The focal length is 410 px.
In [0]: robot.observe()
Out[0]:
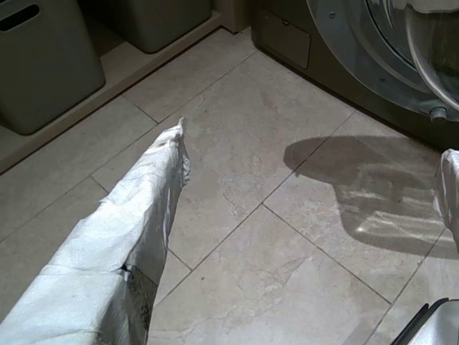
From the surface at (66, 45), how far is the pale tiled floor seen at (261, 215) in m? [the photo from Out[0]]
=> 0.556
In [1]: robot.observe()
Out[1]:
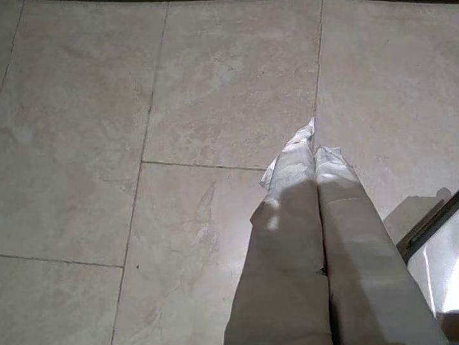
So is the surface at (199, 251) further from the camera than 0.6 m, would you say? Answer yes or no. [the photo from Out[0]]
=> Yes
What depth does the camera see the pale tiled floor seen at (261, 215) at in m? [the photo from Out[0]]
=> 0.915
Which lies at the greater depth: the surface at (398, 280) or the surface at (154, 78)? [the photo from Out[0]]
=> surface at (154, 78)
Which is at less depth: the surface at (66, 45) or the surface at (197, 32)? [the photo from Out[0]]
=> surface at (66, 45)
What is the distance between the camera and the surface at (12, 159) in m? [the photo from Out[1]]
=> 0.920
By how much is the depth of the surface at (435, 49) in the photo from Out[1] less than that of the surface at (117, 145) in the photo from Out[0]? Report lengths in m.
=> 0.226
